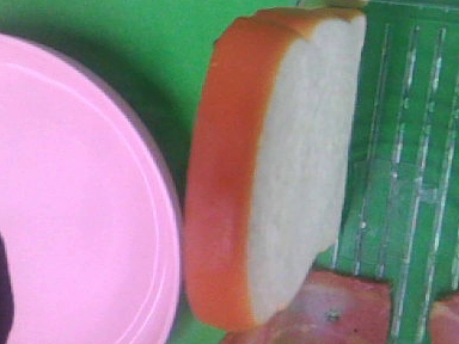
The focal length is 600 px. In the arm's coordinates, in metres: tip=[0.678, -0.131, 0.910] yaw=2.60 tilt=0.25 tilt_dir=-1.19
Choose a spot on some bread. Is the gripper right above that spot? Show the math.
Bread: pixel (282, 159)
Where the gripper would land: (251, 206)
Gap right in the image ≈ 0.005 m
Gap up in the image ≈ 0.007 m
Image right, in the arm's axes = (cos(yaw), sin(yaw)) = (cos(2.60), sin(2.60)) = (-0.857, 0.516)
Image up, in the arm's axes = (-sin(yaw), cos(yaw)) = (-0.516, -0.857)
Move = gap right · image right + gap up · image up = 0.005 · (-0.857, 0.516) + 0.007 · (-0.516, -0.857) = (-0.008, -0.003) m
Goal = tip + move = (0.678, -0.131) + (-0.008, -0.003) = (0.670, -0.134) m
Distance to move = √((-0.008)² + (-0.003)²) = 0.009 m
Lined up (within 0.02 m)? 0.009 < 0.02, so yes
